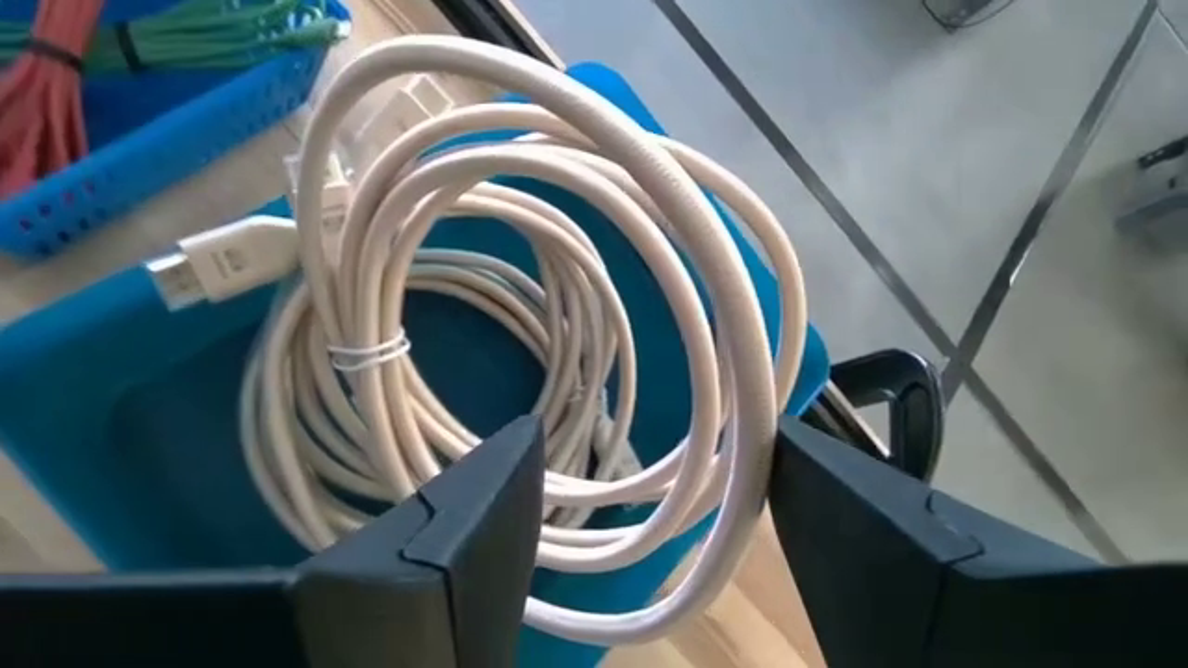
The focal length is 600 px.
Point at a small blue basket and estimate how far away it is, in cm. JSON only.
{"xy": [171, 117], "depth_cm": 20.1}
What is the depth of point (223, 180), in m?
0.251
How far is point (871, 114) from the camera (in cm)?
194.0
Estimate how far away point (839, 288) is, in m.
1.633
